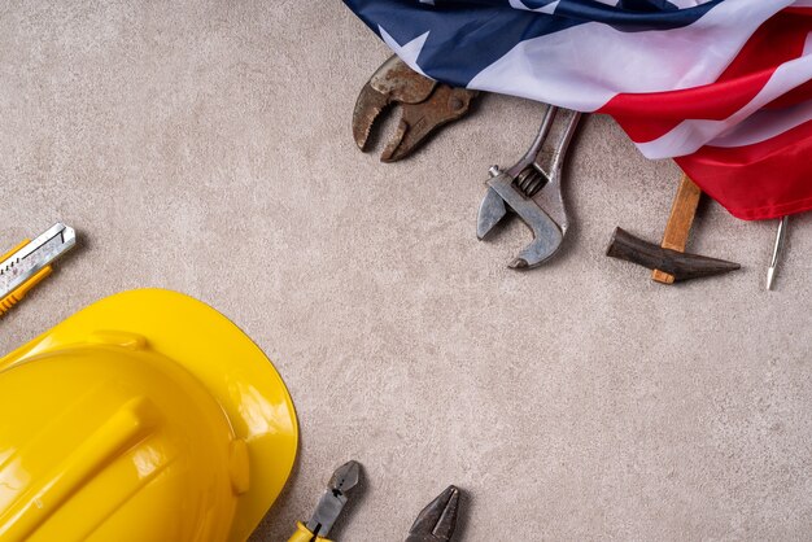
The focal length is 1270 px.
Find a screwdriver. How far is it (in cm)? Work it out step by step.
Position in the image: (777, 252)
Edges: (768, 289), (785, 217)
Size in the image = √((785 − 768)² + (289 − 217)²) = 74 px
Actual size ≈ 6.2 cm
Distance from the camera = focal length × actual size ÷ size in the image = 1270 × 6.2 ÷ 74 = 106.4 cm
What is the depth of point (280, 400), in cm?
109.4
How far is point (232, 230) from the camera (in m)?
1.114
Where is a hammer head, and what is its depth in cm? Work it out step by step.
Position in the image: (666, 258)
Edges: (609, 245), (737, 269)
Size in the image = √((737 − 609)² + (269 − 245)²) = 130 px
Actual size ≈ 10.8 cm
Distance from the camera = focal length × actual size ÷ size in the image = 1270 × 10.8 ÷ 130 = 105.5 cm
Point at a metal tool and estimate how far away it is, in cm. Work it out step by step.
Position in the image: (525, 191)
Edges: (513, 267), (557, 108)
Size in the image = √((557 − 513)² + (267 − 108)²) = 165 px
Actual size ≈ 13.9 cm
Distance from the camera = focal length × actual size ÷ size in the image = 1270 × 13.9 ÷ 165 = 107.0 cm
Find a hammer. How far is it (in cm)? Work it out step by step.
Position in the image: (671, 244)
Edges: (606, 254), (737, 263)
Size in the image = √((737 − 606)² + (263 − 254)²) = 131 px
Actual size ≈ 10.9 cm
Distance from the camera = focal length × actual size ÷ size in the image = 1270 × 10.9 ÷ 131 = 105.7 cm
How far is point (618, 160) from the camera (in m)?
1.085
